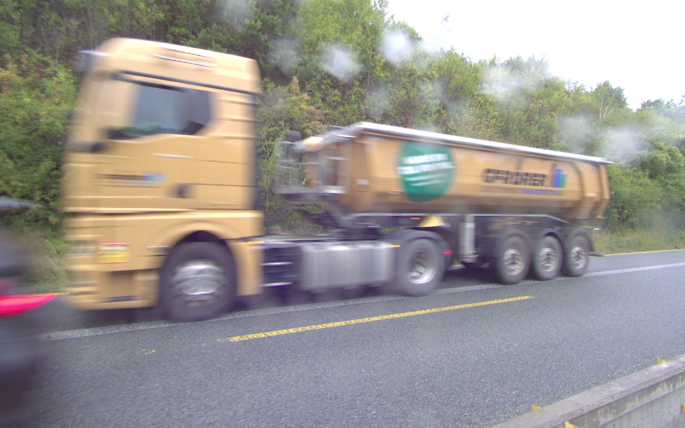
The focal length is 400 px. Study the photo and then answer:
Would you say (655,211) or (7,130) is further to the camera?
(655,211)

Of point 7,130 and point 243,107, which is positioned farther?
point 7,130

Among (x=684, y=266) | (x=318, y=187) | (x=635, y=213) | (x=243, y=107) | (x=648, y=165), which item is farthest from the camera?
(x=648, y=165)

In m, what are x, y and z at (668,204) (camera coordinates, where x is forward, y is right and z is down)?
(27.88, 22.48, -0.61)

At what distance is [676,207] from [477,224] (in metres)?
29.3

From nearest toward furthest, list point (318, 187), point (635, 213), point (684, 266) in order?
point (318, 187) < point (684, 266) < point (635, 213)

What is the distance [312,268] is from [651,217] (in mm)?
29967

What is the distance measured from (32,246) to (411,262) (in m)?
5.95

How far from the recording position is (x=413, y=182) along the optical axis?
7867 millimetres

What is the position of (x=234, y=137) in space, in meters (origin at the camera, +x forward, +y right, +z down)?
(5.26, -1.43, -0.98)

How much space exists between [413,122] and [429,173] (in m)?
0.97

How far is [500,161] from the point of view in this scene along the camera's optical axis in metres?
8.50

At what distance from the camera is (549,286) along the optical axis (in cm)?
822

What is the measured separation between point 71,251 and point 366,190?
231 inches

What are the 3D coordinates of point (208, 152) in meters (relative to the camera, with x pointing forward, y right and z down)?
(5.32, -1.79, -0.80)

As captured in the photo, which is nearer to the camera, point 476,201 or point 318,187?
point 318,187

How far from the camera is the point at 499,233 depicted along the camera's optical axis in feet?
30.1

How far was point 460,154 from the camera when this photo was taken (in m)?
7.90

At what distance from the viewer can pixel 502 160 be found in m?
8.54

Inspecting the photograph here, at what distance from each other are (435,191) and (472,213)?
1.25 metres

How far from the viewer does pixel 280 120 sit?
5.84 meters

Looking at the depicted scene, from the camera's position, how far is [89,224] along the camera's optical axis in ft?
6.39

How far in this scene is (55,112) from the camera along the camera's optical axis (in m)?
10.2
